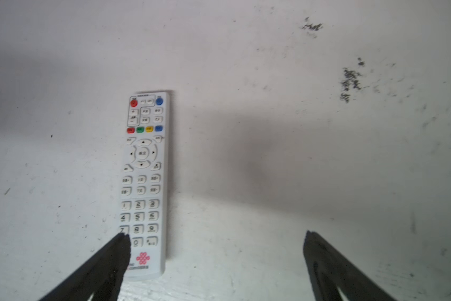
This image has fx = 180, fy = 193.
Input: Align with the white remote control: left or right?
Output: left
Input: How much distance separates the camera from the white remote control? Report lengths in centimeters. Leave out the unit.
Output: 18.6
